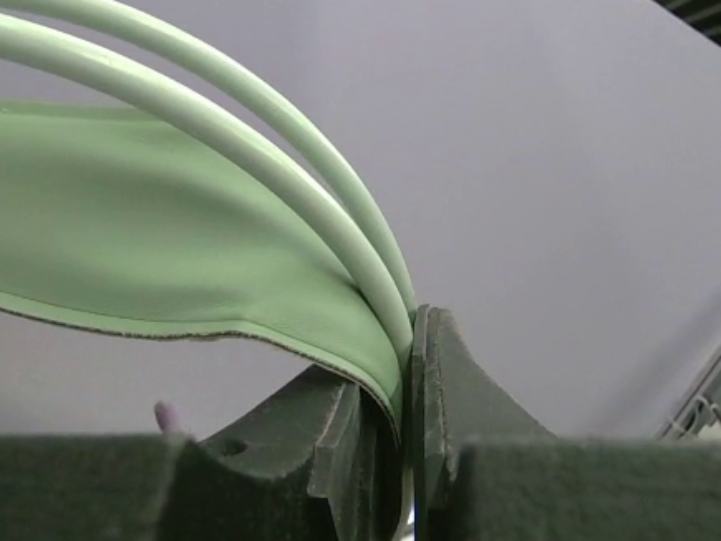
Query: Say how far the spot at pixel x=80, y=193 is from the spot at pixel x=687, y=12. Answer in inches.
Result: approx. 161.5 inches
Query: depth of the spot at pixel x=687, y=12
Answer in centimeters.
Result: approx. 343.7 centimeters
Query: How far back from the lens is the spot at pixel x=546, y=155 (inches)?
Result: approx. 30.8 inches
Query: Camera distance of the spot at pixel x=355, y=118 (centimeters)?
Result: approx. 80.3 centimeters
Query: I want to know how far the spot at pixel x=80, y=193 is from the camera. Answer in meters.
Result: approx. 0.104 meters
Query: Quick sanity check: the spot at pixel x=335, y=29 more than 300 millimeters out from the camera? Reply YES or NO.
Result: YES
